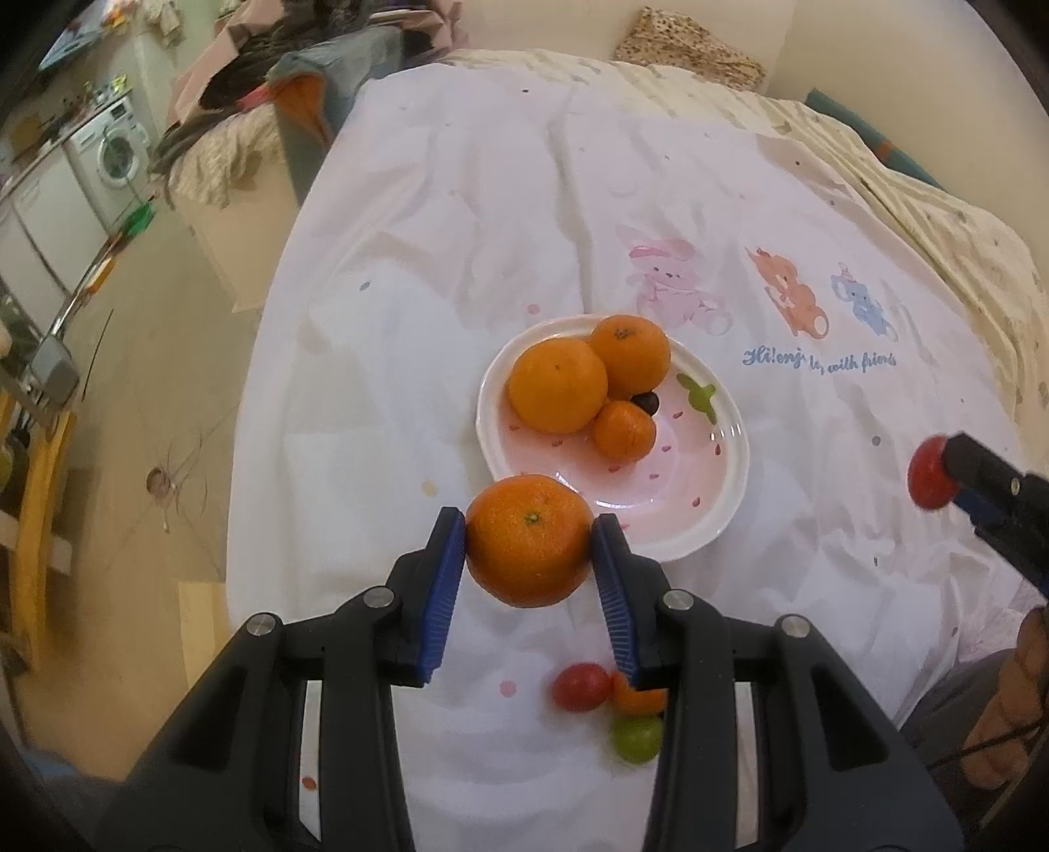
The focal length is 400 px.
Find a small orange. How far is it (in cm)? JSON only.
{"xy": [526, 525], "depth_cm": 11.5}
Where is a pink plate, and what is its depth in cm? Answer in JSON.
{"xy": [675, 498], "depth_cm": 26.4}
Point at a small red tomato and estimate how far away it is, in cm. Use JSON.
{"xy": [581, 687], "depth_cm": 18.2}
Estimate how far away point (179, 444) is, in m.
0.73
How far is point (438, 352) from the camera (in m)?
0.29
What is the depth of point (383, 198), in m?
0.33
